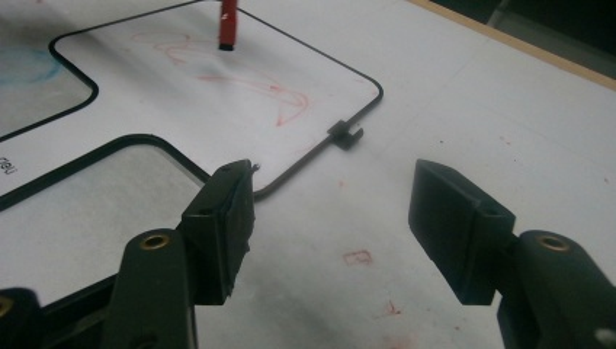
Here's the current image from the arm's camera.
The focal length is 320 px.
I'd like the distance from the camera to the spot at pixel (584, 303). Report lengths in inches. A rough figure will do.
2 inches

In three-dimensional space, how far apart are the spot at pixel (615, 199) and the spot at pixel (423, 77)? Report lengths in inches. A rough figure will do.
6 inches

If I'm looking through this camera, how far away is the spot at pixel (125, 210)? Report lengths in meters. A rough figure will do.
0.15 meters

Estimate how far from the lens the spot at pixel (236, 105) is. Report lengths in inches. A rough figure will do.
8 inches

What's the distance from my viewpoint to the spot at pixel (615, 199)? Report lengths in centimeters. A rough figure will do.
21 centimeters

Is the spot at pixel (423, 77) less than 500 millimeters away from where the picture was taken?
yes

